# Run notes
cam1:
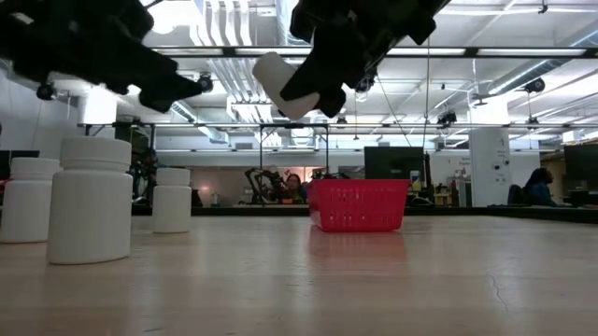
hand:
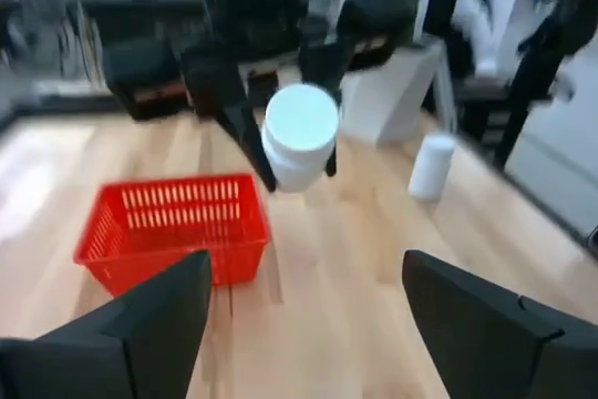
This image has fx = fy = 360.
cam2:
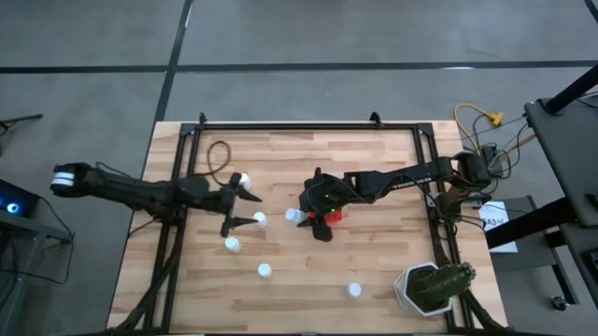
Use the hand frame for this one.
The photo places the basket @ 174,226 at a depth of 38.3 centimetres.
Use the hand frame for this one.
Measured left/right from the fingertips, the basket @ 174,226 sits 12.1 centimetres to the left.
